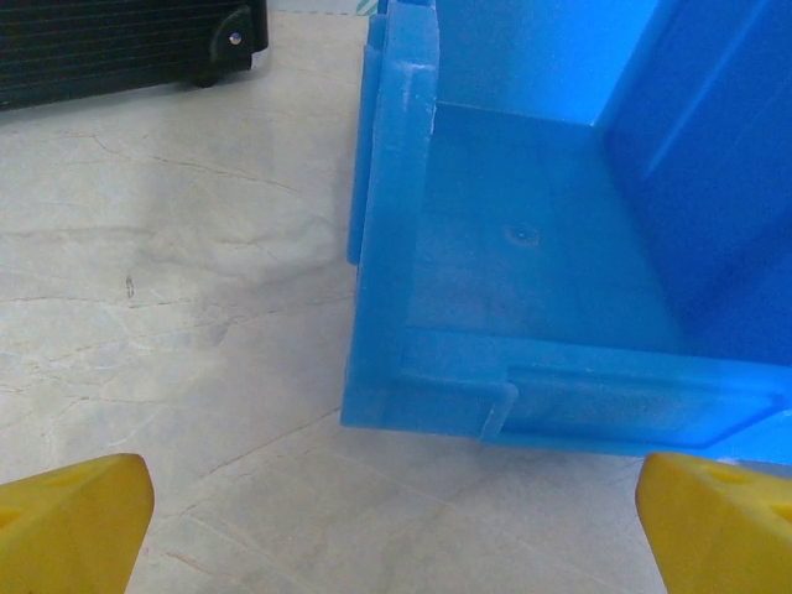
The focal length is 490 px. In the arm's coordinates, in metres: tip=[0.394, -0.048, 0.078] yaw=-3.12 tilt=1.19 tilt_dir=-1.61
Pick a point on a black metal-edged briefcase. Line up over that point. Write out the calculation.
Black metal-edged briefcase: pixel (110, 43)
Where the gripper would land: (361, 563)
Error right in the picture ≈ -0.133 m
Error up in the picture ≈ 0.208 m
Picture right, in the arm's axes = (cos(yaw), sin(yaw)) = (cos(-3.12), sin(-3.12)) = (-1.000, -0.022)
Picture up, in the arm's axes = (-sin(yaw), cos(yaw)) = (0.022, -1.000)
Move = error right × picture right + error up × picture up = -0.133 × (-1.000, -0.022) + 0.208 × (0.022, -1.000) = (0.138, -0.205) m
Target = tip + move = (0.394, -0.048) + (0.138, -0.205) = (0.532, -0.253) m
Length of the move = √(0.138² + (-0.205)²) = 0.247 m
Lined up before moving (within 0.02 m)? 0.247 ≥ 0.02, so no
